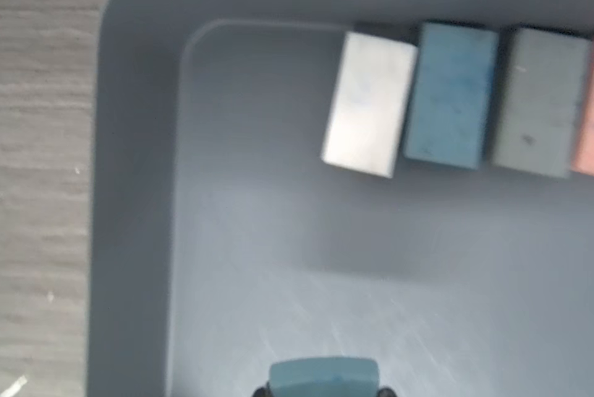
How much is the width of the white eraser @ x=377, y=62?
Roughly 2.6 cm
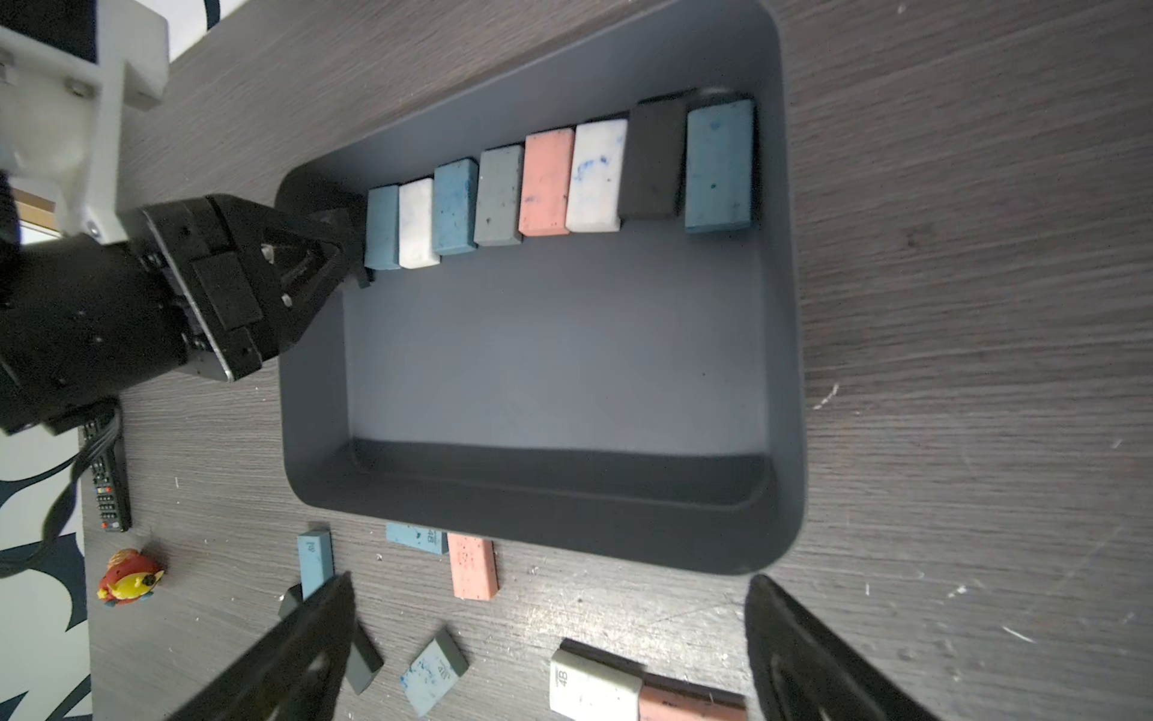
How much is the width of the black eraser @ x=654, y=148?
Roughly 2.6 cm
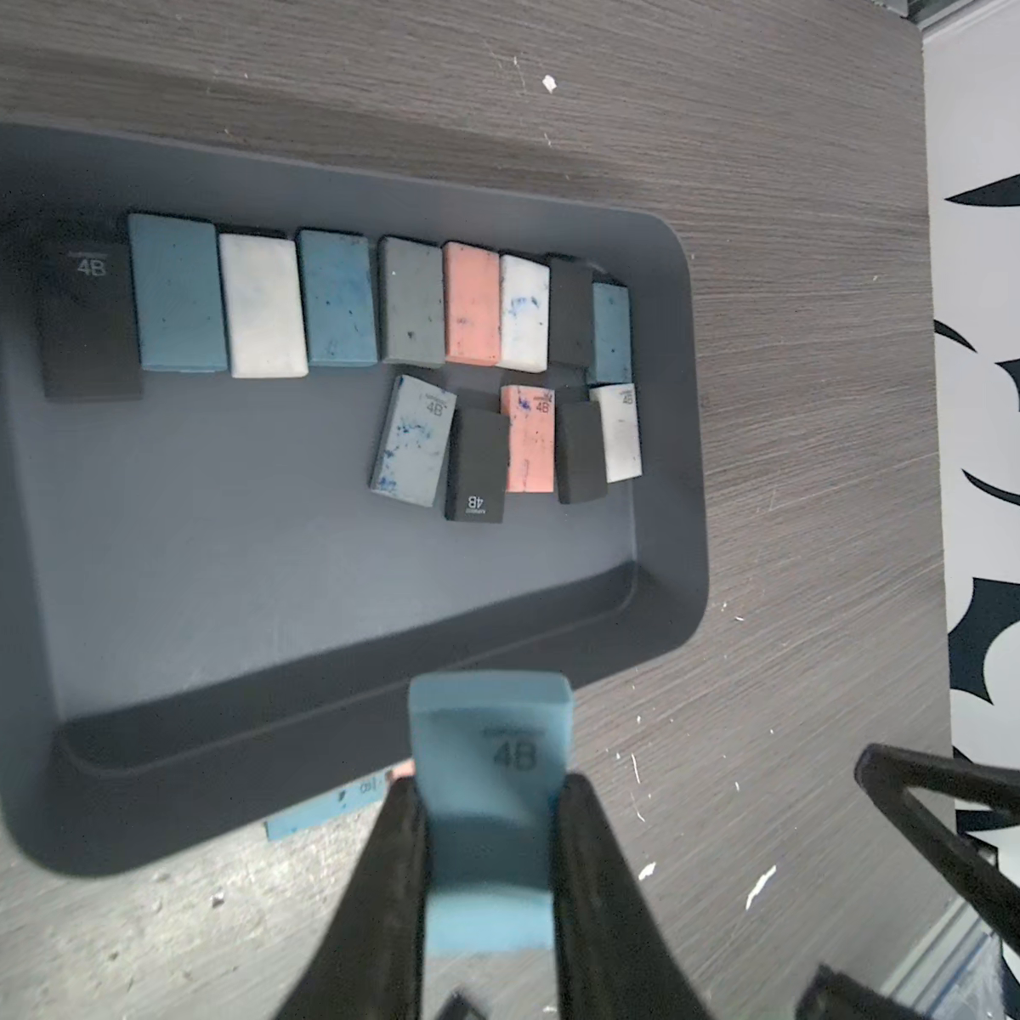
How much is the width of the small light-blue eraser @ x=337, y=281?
Roughly 2.5 cm
